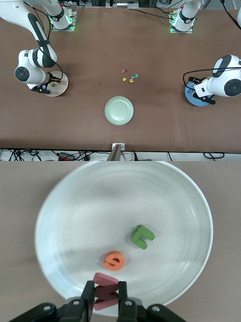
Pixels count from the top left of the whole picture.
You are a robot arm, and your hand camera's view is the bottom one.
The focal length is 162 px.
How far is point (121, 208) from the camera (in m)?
0.188
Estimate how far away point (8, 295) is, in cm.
22.7
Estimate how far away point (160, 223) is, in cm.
19.7
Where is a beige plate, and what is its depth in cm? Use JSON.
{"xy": [66, 198], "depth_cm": 17.4}
